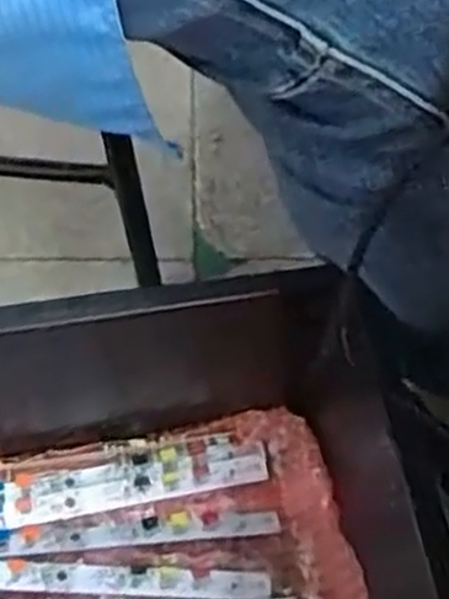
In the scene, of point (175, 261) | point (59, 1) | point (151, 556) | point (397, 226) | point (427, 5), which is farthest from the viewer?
point (175, 261)

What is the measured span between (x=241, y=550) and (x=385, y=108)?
18.22 inches

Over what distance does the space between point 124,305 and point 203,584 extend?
256mm

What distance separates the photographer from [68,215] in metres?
0.864

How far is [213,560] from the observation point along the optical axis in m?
0.708

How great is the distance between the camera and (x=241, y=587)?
69.5 centimetres

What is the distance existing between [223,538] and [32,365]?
0.703 ft

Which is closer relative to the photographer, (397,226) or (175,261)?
(397,226)

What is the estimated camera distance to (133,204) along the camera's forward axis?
713 mm

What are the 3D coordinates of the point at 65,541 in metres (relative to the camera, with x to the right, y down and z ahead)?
(-0.125, 0.190, 0.703)

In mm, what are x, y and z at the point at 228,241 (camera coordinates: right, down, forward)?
(3, -54, 863)

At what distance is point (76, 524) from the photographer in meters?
0.709

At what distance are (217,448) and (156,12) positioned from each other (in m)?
0.445

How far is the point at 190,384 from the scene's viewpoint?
75.6 centimetres

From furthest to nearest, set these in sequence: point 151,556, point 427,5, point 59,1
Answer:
point 151,556
point 59,1
point 427,5

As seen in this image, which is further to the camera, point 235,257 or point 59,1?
point 235,257

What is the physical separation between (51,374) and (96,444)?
2.88 inches

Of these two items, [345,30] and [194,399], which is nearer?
[345,30]

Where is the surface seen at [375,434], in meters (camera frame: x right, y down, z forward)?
(0.116, 0.104, 0.704)

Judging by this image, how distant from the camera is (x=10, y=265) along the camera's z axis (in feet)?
2.757

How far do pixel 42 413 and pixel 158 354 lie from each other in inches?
4.27

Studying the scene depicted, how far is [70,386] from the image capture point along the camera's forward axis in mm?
759

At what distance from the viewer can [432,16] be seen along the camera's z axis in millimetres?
330
